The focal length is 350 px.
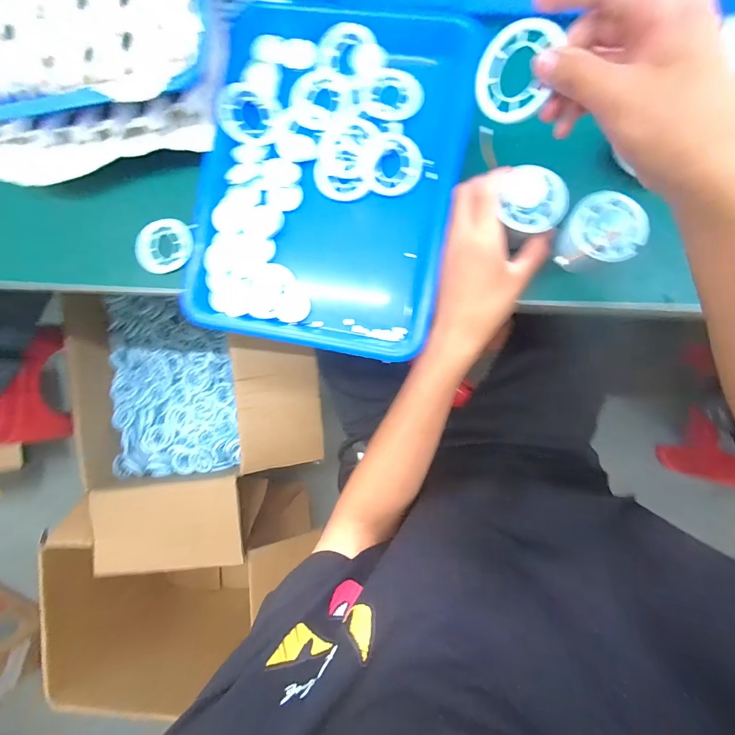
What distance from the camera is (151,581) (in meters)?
1.018

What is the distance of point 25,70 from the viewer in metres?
0.324

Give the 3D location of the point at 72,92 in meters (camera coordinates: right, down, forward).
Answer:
(-0.281, -0.262, 0.329)

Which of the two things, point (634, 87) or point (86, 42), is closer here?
point (634, 87)

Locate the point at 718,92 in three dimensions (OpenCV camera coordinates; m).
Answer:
(0.186, -0.145, 0.183)

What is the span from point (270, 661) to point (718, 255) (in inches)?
15.27

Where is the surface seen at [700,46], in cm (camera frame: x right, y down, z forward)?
(17.4, -16.8, 18.0)

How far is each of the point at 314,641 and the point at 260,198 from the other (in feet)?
1.331

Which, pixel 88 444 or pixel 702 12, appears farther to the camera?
pixel 88 444

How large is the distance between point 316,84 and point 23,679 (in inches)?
75.59

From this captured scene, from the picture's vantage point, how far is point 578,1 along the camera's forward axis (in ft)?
0.680

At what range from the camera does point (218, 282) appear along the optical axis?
0.365 metres

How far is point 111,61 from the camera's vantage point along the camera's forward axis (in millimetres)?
321

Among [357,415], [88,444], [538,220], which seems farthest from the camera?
[88,444]

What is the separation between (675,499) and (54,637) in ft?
5.404

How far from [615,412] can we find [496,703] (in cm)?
112.9

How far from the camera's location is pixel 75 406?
74.0cm

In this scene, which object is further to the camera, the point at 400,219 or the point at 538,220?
the point at 400,219

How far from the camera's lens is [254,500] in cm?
77.1

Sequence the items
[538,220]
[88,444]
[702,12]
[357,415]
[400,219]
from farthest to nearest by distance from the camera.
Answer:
[88,444] > [357,415] > [400,219] > [538,220] > [702,12]

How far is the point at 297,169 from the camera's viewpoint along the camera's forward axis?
14.26 inches

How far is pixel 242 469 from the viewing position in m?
0.717

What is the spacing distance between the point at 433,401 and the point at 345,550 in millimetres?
162
